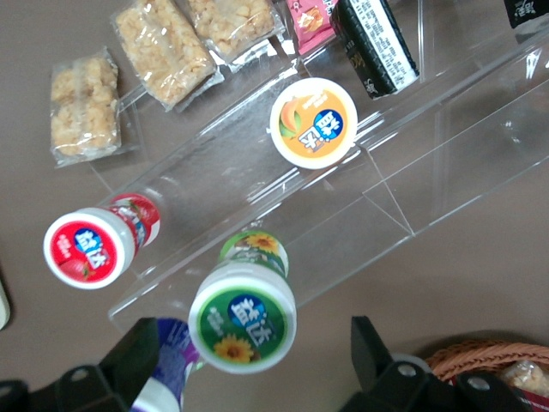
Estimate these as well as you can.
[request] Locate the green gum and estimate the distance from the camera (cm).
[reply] [243, 318], 16 centimetres
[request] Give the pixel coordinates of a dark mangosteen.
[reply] can't see any dark mangosteen
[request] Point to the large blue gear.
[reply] no large blue gear in view
